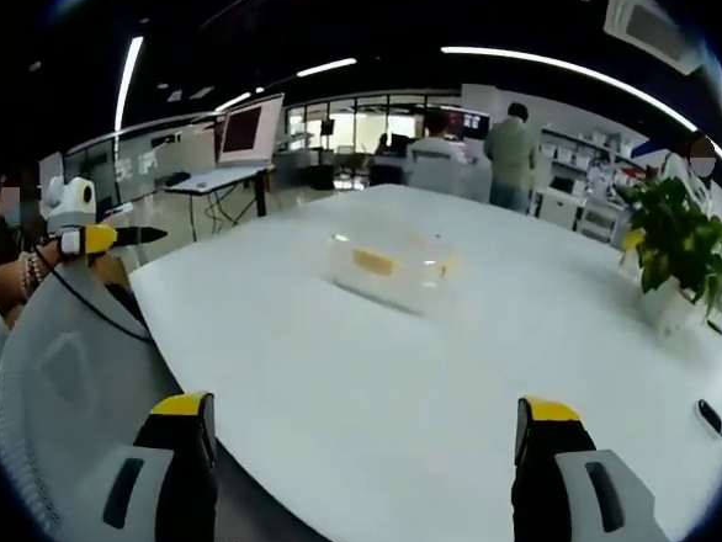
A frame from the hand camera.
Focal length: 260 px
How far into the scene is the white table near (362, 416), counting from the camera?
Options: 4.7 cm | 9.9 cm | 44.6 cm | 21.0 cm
21.0 cm
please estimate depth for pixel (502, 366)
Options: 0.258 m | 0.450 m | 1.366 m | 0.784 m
0.258 m
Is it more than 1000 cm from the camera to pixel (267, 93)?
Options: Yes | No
No
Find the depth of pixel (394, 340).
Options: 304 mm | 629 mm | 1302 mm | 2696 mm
304 mm
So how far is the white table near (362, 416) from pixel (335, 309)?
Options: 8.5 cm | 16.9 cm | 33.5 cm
16.9 cm
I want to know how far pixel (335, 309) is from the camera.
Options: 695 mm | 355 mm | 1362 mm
355 mm
